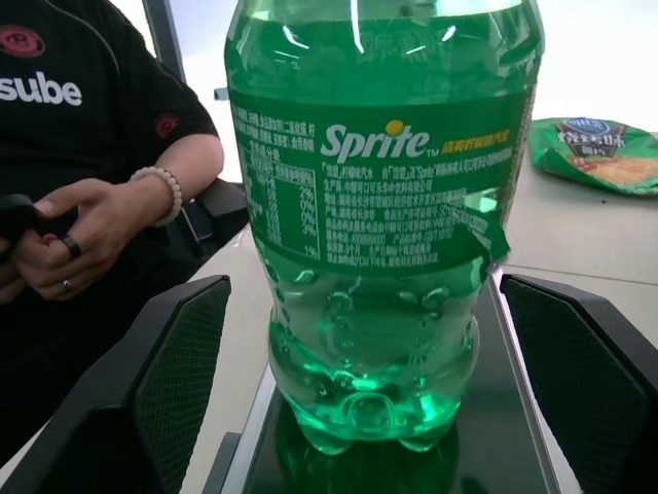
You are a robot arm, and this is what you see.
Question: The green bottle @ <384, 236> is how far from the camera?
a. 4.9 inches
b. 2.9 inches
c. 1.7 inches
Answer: b.

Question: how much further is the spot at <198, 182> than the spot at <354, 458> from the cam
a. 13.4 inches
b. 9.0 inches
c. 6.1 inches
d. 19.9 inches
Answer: d.

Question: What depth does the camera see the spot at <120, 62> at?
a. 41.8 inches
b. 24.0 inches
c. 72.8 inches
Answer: b.

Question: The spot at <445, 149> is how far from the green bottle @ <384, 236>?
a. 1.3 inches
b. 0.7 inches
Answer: b.

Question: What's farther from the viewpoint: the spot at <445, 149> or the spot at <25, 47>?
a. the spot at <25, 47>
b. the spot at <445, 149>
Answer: a.

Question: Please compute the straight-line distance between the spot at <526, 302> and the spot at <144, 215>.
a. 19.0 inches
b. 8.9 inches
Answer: a.

